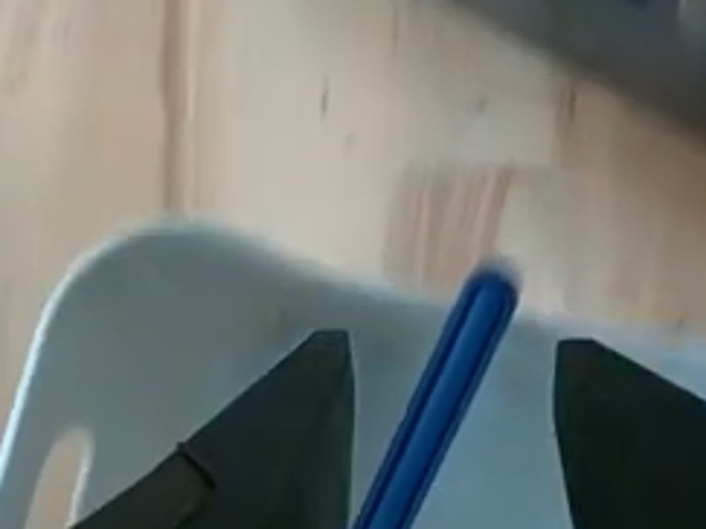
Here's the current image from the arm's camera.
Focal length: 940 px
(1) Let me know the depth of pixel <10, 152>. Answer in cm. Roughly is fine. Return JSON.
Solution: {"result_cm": 25}
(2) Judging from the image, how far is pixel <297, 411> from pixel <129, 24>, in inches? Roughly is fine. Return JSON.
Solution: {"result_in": 8}
